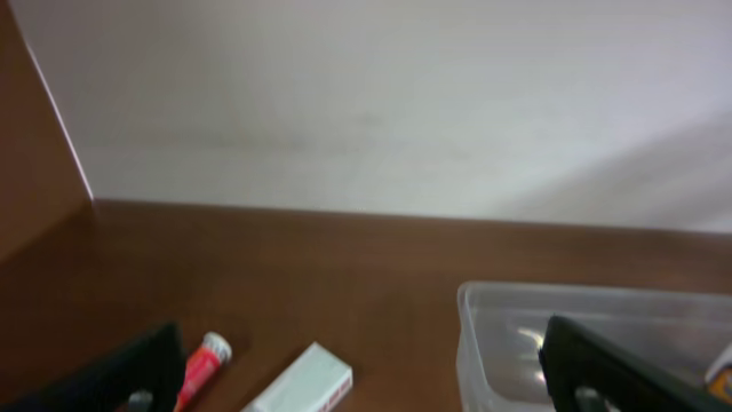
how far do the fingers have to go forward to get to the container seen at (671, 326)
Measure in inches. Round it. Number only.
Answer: 8
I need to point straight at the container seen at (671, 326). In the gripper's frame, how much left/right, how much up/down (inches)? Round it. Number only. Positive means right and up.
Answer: (+12, -8)
